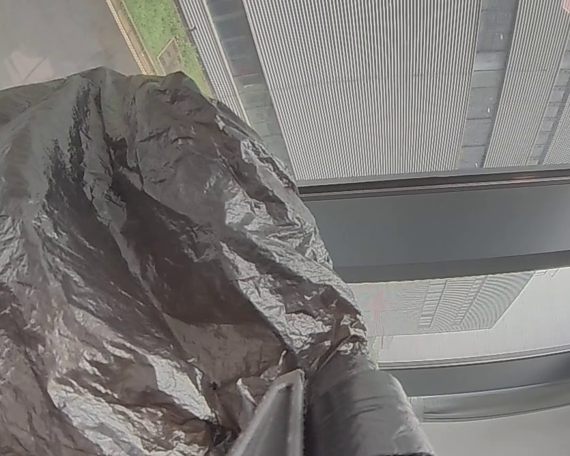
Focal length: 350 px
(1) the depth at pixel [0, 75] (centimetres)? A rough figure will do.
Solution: 47
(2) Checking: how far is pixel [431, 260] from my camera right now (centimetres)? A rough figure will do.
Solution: 55
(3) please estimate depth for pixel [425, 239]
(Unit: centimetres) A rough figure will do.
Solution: 57
